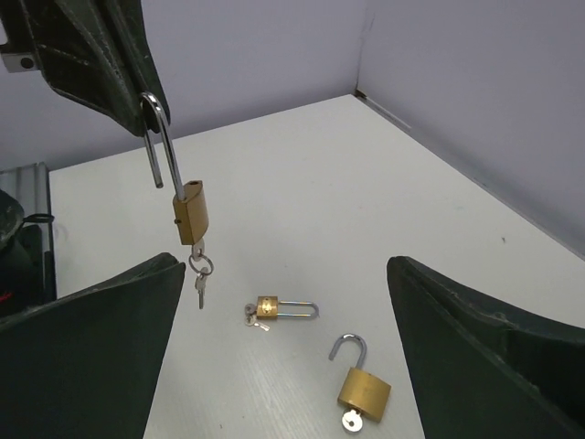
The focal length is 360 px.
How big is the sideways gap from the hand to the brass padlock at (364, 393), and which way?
Should be 81 mm to the right.
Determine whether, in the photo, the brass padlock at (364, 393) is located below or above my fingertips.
In the photo, the brass padlock at (364, 393) is below the fingertips.
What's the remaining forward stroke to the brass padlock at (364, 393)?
About 19 mm along the axis.
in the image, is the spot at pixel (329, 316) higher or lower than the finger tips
The spot at pixel (329, 316) is lower in the image.
